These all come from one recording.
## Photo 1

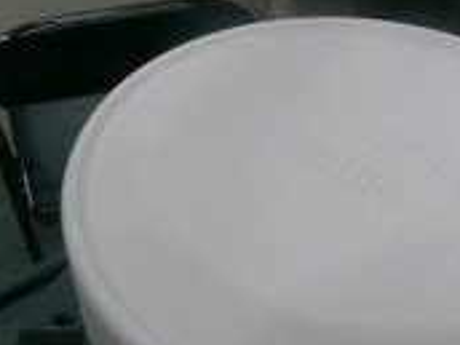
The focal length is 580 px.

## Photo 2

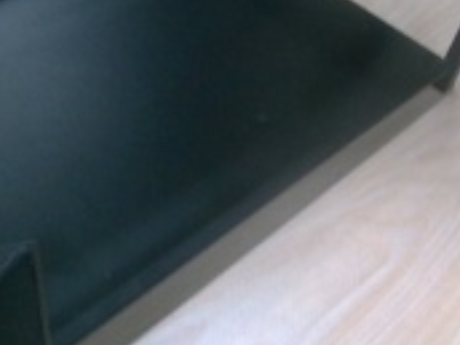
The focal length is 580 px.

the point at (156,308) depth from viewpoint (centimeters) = 19.8
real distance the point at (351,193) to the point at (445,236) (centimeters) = 4.3
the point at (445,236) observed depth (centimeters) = 23.6
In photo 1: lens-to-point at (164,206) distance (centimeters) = 7.5
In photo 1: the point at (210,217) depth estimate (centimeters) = 7.4
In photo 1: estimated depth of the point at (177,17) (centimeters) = 79.8
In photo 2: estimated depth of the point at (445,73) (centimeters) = 29.4
